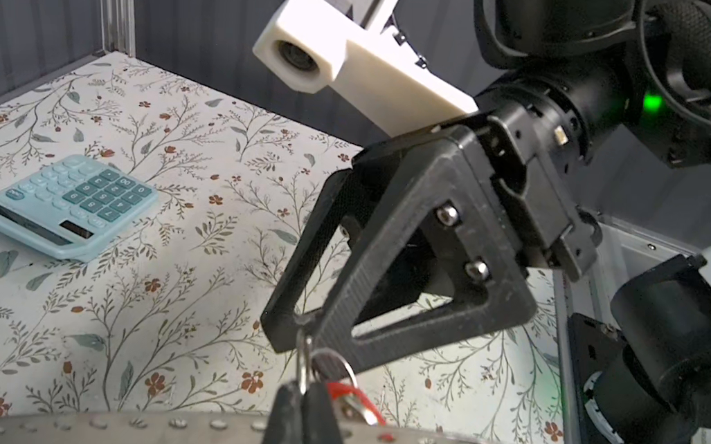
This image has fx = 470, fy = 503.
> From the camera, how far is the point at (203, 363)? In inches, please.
about 15.4 in
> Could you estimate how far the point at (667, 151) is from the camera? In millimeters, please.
about 232 mm
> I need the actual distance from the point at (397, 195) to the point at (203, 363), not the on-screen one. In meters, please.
about 0.291 m
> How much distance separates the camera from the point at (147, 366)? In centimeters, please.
about 37.7 cm
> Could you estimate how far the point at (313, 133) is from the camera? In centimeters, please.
about 67.0 cm
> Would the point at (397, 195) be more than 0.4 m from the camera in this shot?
no
